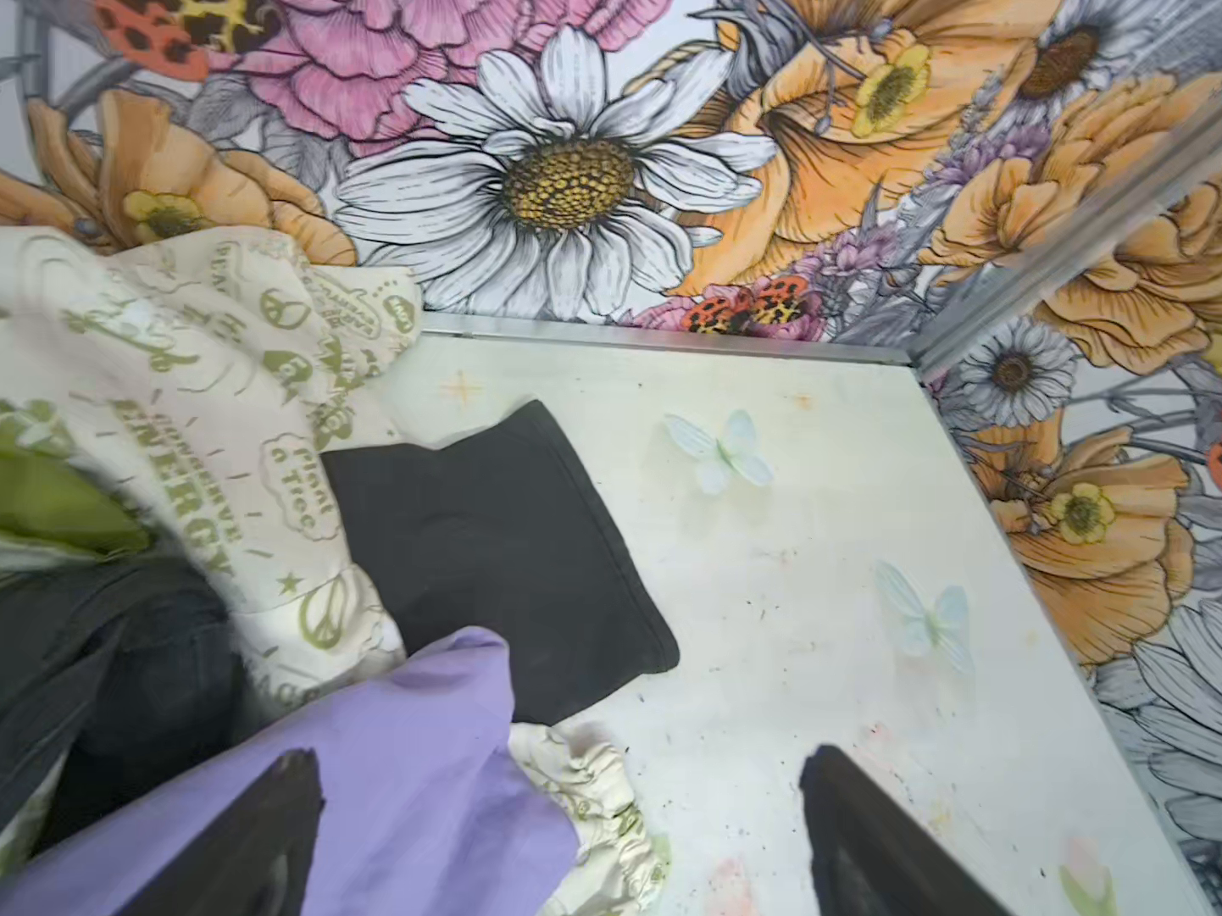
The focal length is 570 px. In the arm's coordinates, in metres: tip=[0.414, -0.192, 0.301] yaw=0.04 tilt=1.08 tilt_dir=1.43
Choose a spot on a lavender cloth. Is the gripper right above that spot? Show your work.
Lavender cloth: pixel (445, 850)
Where the gripper would land: (412, 839)
Error right in the picture ~ 0.018 m
Error up in the picture ~ -0.004 m
Picture right, in the arm's axes = (cos(yaw), sin(yaw)) = (cos(0.04), sin(0.04)) = (0.999, 0.040)
Picture up, in the arm's axes = (-sin(yaw), cos(yaw)) = (-0.040, 0.999)
Move = error right * picture right + error up * picture up = 0.018 * (0.999, 0.040) + (-0.004) * (-0.040, 0.999) = (0.018, -0.003) m
Target = tip + move = (0.414, -0.192) + (0.018, -0.003) = (0.432, -0.195) m
Distance to move = sqrt(0.018**2 + (-0.003)**2) = 0.018 m
Lined up (within 0.02 m)? 0.018 < 0.02, so yes
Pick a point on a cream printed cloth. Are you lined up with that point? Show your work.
Cream printed cloth: pixel (174, 363)
Where the gripper would land: (412, 839)
Error right in the picture ~ -0.130 m
Error up in the picture ~ 0.156 m
Picture right, in the arm's axes = (cos(yaw), sin(yaw)) = (cos(0.04), sin(0.04)) = (0.999, 0.040)
Picture up, in the arm's axes = (-sin(yaw), cos(yaw)) = (-0.040, 0.999)
Move = error right * picture right + error up * picture up = -0.130 * (0.999, 0.040) + 0.156 * (-0.040, 0.999) = (-0.136, 0.151) m
Target = tip + move = (0.414, -0.192) + (-0.136, 0.151) = (0.278, -0.041) m
Distance to move = sqrt((-0.136)**2 + 0.151**2) = 0.203 m
Lined up (within 0.02 m)? 0.203 >= 0.02, so no
